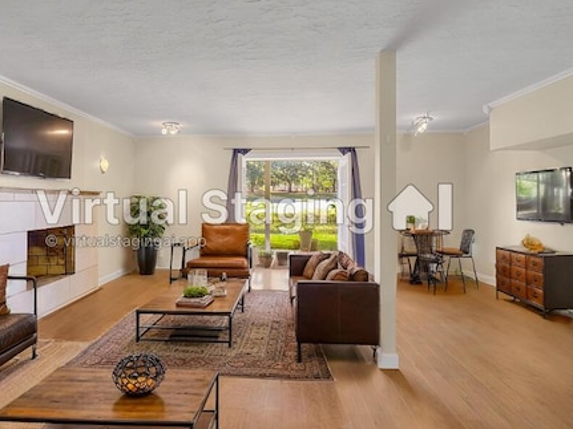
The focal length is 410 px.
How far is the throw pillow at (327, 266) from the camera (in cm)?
403.7
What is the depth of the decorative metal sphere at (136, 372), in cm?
195.0
